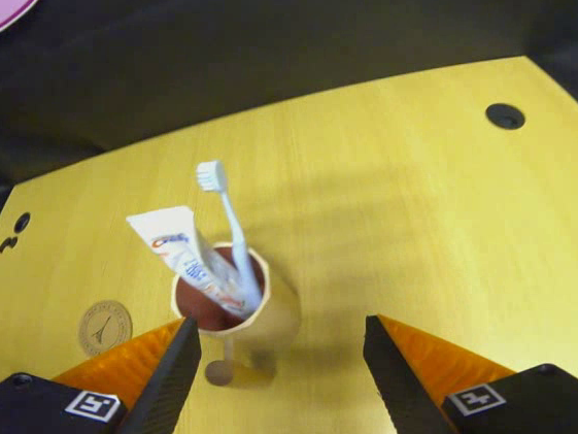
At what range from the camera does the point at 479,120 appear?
34.3 centimetres

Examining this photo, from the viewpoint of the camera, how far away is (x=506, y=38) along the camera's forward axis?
34.0 centimetres

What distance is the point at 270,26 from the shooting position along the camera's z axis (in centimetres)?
31.1

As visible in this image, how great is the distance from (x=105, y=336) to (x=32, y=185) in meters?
0.478

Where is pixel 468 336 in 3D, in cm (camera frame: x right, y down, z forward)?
(15.0, 11.9, 23.3)

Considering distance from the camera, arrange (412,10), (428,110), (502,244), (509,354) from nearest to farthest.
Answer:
(509,354) → (502,244) → (412,10) → (428,110)

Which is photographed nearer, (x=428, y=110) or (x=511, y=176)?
(x=511, y=176)

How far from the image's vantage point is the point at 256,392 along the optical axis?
0.258 m

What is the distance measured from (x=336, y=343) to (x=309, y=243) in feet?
0.378

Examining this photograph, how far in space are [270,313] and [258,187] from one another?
0.206 metres

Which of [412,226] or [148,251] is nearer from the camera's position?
[412,226]

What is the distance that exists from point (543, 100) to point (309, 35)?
0.337m

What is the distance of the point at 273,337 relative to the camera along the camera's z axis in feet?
0.794

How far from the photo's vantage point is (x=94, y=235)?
0.420 metres

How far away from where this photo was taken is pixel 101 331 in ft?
1.077

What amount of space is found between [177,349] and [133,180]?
41.3 cm

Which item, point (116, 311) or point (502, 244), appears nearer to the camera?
point (502, 244)

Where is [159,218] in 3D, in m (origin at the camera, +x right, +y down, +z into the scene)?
(-0.074, 0.002, 0.179)

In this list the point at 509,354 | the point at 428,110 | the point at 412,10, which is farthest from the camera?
the point at 428,110

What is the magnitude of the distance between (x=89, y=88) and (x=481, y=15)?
0.540m

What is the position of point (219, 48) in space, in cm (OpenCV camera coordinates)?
(-8.1, -22.2, 33.4)

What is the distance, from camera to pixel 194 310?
0.783 feet

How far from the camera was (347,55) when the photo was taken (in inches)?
14.58
